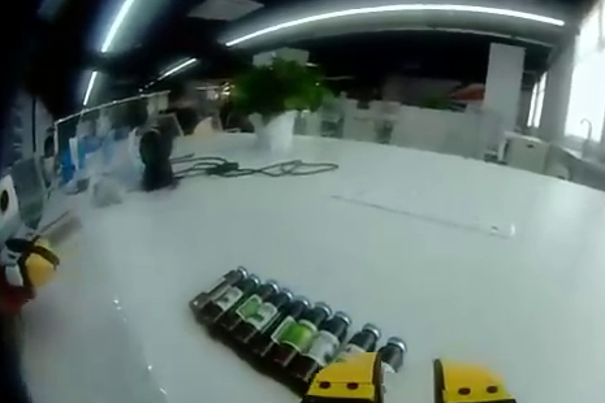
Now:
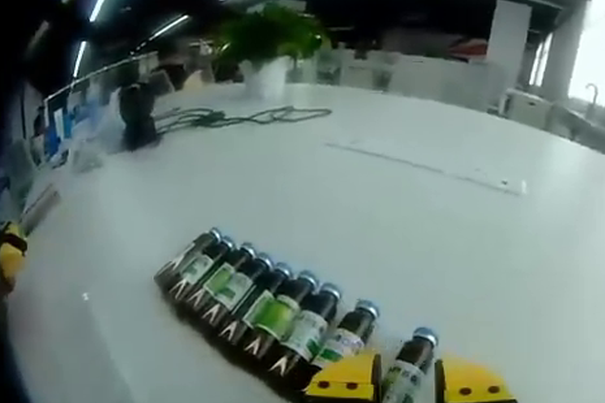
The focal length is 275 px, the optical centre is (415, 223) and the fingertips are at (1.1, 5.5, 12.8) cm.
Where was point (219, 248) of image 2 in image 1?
[247, 283]
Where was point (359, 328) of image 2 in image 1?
[365, 344]
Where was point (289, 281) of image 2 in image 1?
[308, 309]
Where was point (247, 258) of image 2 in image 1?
[272, 291]
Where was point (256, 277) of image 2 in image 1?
[280, 306]
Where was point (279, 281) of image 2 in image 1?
[299, 309]
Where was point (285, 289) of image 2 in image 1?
[305, 315]
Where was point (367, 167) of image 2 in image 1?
[371, 217]
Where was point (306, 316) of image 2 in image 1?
[322, 335]
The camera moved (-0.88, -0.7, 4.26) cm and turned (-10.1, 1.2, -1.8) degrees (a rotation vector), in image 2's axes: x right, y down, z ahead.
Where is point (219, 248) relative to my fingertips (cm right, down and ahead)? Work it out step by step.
In image 1: (247, 283)
Lens distortion: too large to triangulate
Depth ≈ 16.0 cm
Right of the camera ≈ -14.1 cm
Down from the camera ≈ 1.8 cm
From the fingertips = (right, down, depth) − fingertips = (-14.1, 1.8, 16.0) − (1.1, 5.5, 12.8) = (-15.2, -3.7, 3.2) cm
Would the fingertips close on that exact spot? no
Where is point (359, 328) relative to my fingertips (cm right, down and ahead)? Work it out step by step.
In image 1: (365, 344)
Lens distortion: too large to triangulate
Depth ≈ 13.6 cm
Right of the camera ≈ -2.9 cm
Down from the camera ≈ 5.6 cm
From the fingertips = (right, down, depth) − fingertips = (-2.9, 5.6, 13.6) − (1.1, 5.5, 12.8) = (-4.0, 0.1, 0.8) cm
Would the fingertips close on that exact spot? maybe
